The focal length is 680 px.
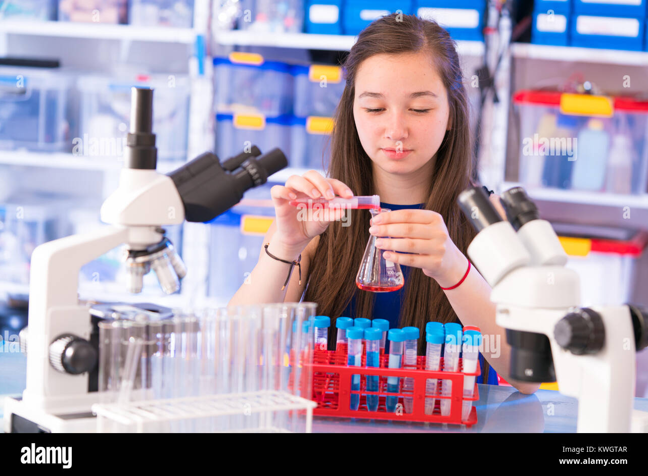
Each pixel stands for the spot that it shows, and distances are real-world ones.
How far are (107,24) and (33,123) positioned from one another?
1.63ft

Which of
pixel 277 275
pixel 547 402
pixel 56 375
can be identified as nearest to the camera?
pixel 56 375

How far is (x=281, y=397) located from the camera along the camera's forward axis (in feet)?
2.65

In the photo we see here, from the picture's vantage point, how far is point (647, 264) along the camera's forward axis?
2.83 metres

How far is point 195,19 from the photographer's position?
2.54 m

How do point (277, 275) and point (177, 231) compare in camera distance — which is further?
point (177, 231)

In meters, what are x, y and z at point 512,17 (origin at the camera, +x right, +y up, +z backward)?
(0.69, 0.81, -2.50)

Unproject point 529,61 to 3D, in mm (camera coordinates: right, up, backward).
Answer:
(880, 755, -2915)

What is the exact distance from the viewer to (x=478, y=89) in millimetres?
2445

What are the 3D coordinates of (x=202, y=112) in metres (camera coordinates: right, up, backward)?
(-0.46, 0.47, -2.57)

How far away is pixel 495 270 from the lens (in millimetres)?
713

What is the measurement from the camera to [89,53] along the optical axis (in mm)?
3063

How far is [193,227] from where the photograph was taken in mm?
2619

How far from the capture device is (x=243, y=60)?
257 cm

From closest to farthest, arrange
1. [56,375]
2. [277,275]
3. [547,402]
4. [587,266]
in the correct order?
[56,375]
[547,402]
[277,275]
[587,266]

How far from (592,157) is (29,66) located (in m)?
2.17

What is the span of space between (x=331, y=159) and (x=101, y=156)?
1.38 meters

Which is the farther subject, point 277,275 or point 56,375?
point 277,275

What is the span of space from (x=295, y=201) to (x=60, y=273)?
1.49 ft

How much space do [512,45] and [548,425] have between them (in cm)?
177

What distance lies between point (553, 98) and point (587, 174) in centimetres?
31

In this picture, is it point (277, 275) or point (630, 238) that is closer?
point (277, 275)

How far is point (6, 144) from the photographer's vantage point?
8.82ft
